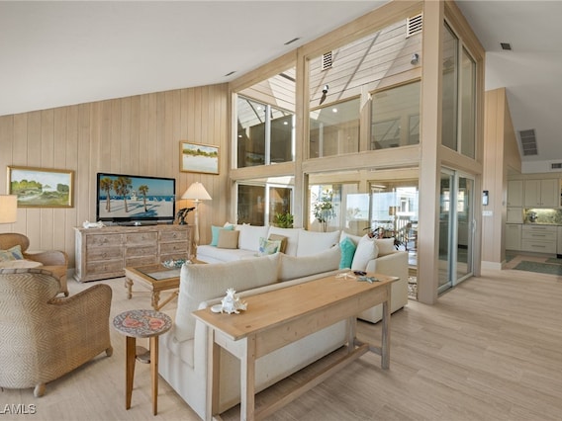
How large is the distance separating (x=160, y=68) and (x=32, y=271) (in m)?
3.65

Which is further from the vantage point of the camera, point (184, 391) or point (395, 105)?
point (395, 105)

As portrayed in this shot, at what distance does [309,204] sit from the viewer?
5.87 m

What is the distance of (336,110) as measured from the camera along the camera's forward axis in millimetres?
5548

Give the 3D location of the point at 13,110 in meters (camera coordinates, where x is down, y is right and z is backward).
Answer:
(-1.44, -3.83, -4.28)

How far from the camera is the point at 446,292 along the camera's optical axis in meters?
4.60

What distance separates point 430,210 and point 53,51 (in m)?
4.51

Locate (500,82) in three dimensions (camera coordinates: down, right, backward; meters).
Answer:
(-2.69, 4.60, -6.17)

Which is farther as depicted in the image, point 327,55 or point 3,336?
point 327,55

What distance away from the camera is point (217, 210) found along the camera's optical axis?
7224 mm

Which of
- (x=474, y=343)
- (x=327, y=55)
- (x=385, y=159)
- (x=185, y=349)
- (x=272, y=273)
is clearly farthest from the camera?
(x=327, y=55)

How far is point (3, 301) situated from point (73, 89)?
3.24 m

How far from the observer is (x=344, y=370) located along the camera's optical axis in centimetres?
238

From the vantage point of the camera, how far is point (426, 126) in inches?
159

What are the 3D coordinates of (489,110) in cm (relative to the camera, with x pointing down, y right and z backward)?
(-222, 460, -649)

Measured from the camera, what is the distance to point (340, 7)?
4390 millimetres

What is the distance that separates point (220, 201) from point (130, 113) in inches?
105

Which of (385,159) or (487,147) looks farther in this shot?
(487,147)

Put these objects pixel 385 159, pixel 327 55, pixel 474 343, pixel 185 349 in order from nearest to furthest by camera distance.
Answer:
pixel 185 349, pixel 474 343, pixel 385 159, pixel 327 55

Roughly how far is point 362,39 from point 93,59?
401cm

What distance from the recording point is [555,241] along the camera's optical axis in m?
8.05

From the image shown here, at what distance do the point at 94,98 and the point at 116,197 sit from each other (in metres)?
1.73

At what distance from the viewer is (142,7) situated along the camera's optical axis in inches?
100
